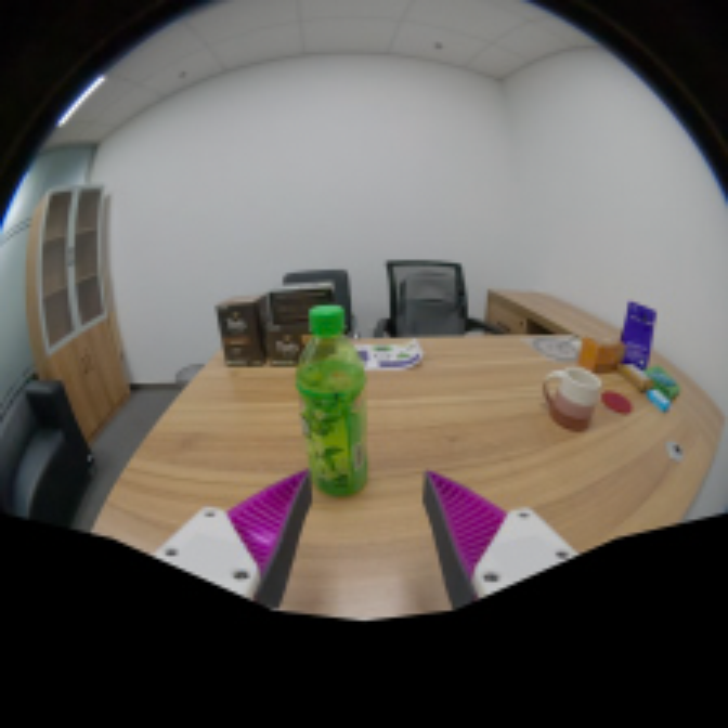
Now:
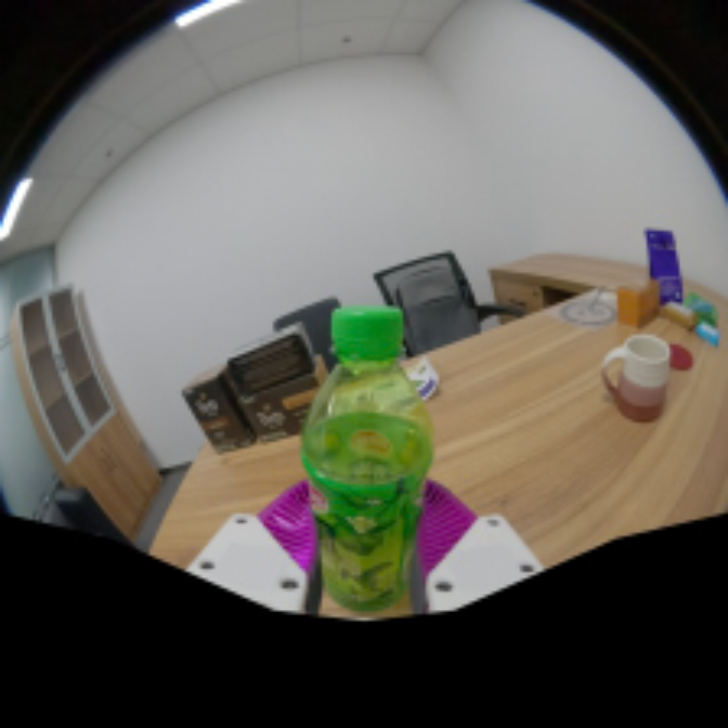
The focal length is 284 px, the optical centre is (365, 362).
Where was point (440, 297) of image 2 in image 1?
[438, 299]
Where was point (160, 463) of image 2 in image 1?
[133, 377]
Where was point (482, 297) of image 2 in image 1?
[474, 311]
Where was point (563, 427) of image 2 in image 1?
[505, 411]
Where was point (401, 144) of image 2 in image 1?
[450, 156]
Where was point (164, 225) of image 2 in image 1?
[210, 157]
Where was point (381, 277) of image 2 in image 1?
[392, 267]
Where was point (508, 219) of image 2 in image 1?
[521, 252]
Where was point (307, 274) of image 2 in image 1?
[326, 242]
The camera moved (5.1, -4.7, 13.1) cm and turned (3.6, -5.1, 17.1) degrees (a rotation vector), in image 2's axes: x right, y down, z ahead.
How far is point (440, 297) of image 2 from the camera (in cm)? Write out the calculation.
In image 1: (438, 299)
Lens distortion: small
Corrected for the turn = (438, 299) rotated by (-3.6, 5.1, -17.1) degrees = (444, 293)
Parallax in x = 444 - 440 = 4 px, too small to triangulate
Estimated depth ≈ 114.0 cm
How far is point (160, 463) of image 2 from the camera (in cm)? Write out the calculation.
In image 1: (133, 377)
Lens distortion: too large to triangulate
Estimated depth ≈ 180.7 cm
